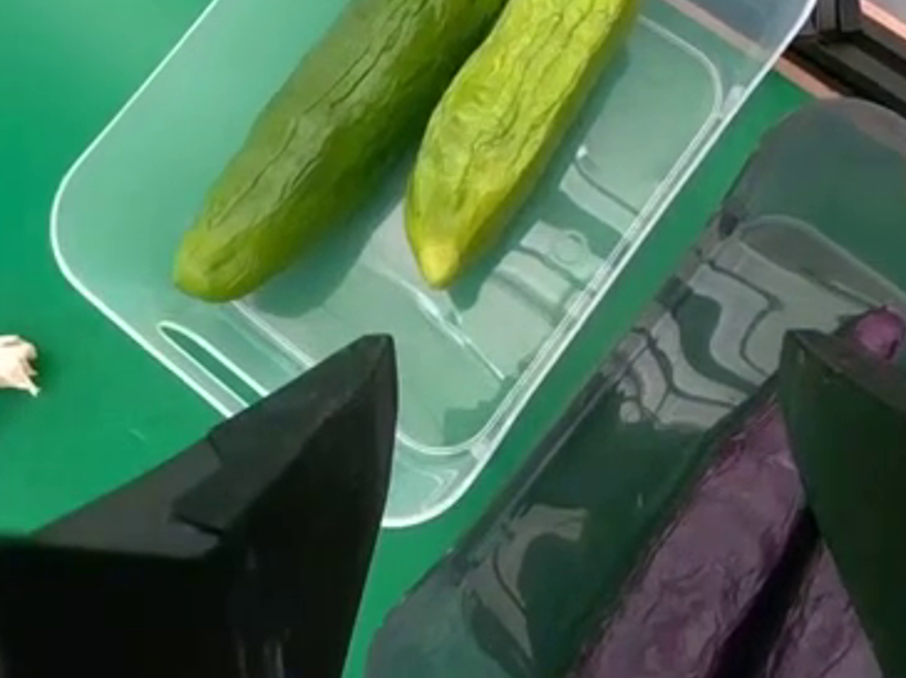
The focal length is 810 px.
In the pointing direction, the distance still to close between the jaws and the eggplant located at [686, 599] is 2.8in.
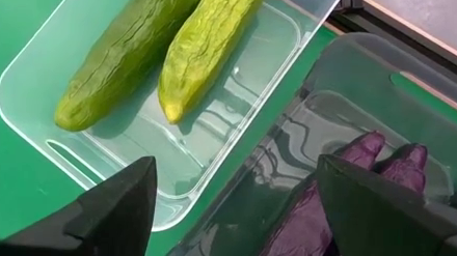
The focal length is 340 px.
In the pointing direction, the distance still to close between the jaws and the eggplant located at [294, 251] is 2.4in.
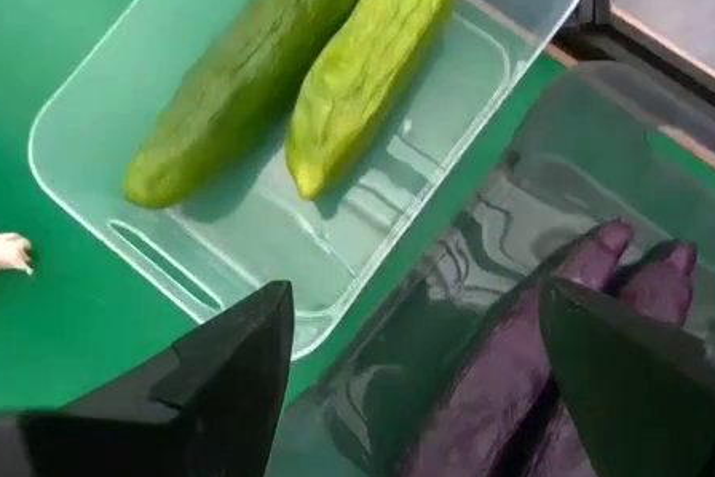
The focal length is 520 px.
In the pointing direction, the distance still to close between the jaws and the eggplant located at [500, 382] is 2.7in.
